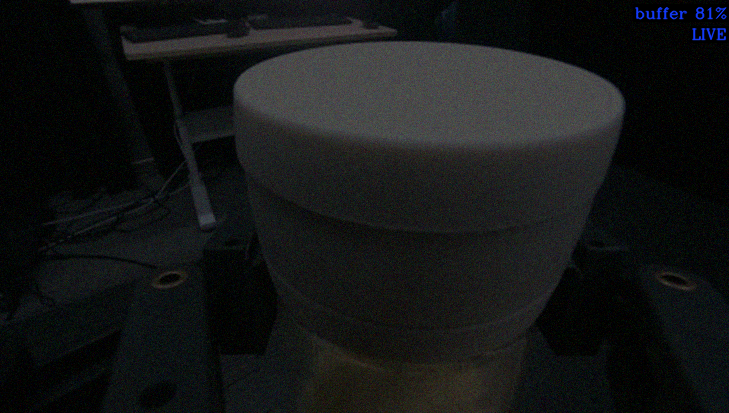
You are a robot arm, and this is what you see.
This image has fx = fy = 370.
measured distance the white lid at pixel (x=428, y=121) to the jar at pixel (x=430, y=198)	0.01 metres
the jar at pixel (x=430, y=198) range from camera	0.05 metres
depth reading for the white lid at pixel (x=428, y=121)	0.05 metres
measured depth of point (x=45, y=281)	1.27 metres
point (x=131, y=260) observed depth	1.35 metres
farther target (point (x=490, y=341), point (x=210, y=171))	point (x=210, y=171)
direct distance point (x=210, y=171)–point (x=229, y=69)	0.51 metres
